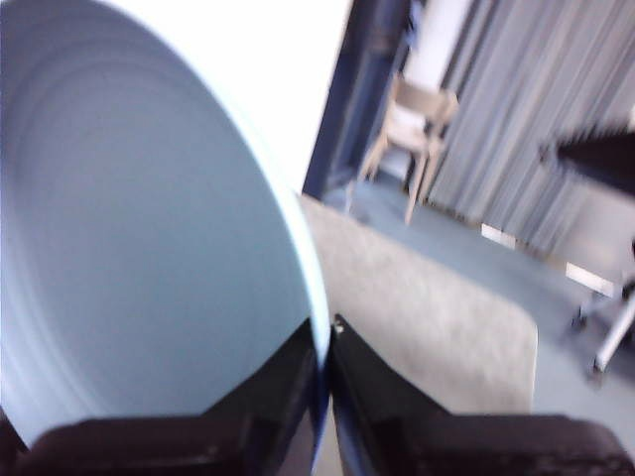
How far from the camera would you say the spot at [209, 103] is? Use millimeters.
Depth: 130 mm.
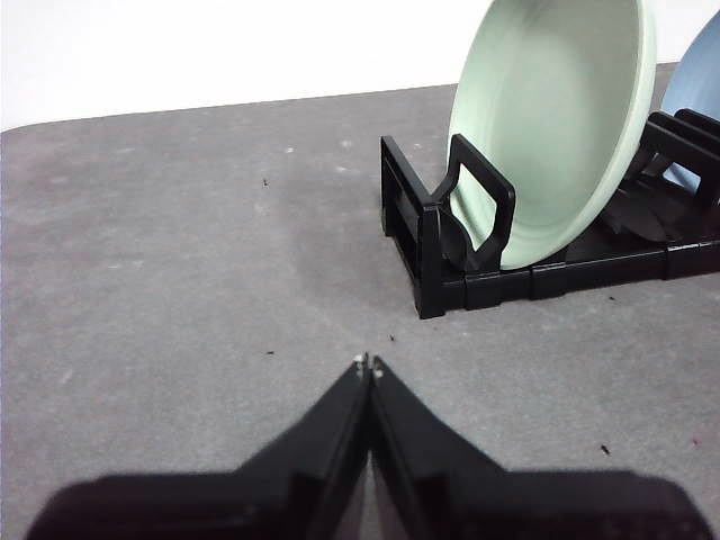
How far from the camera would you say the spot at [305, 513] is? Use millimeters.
Depth: 63 mm.
